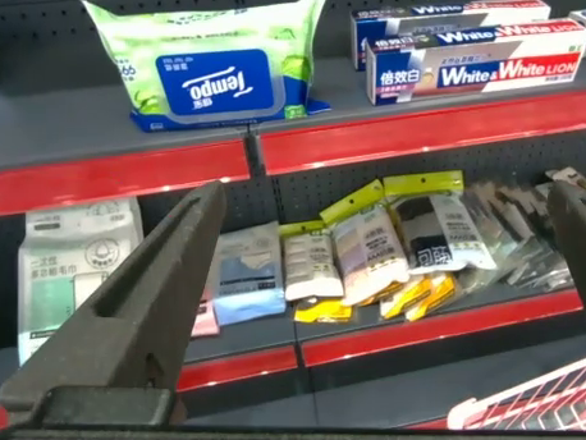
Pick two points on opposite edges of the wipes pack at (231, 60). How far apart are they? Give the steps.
True size ≈ 16.9 cm
Endpoints: (116, 65), (311, 58)
Size in pixels = √((311 − 116)² + (65 − 58)²) = 195 px
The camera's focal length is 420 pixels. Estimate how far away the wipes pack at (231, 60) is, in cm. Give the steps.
Depth = focal length × true size / size in pixels = 420 × 16.9 / 195 = 36.4 cm
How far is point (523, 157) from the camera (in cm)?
89.8
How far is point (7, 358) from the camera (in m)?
0.70
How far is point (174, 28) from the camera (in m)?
0.36
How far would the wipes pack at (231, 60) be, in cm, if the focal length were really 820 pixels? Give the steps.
Depth = focal length × true size / size in pixels = 820 × 16.9 / 195 = 71.1 cm
